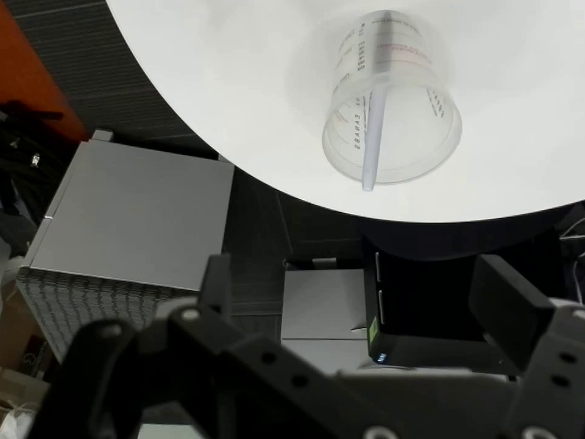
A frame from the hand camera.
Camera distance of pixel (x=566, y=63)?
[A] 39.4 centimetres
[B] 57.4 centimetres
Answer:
[A]
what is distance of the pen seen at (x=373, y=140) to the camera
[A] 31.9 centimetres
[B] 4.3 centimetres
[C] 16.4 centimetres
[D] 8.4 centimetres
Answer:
[A]
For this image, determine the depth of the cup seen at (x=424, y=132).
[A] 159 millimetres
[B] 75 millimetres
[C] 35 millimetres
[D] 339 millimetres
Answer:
[D]
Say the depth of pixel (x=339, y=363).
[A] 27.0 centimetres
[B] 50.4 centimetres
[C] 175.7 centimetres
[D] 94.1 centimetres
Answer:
[C]
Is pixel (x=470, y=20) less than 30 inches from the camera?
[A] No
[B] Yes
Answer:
[B]
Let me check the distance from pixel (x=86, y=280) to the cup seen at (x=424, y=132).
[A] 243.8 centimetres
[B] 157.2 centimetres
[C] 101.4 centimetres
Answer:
[C]
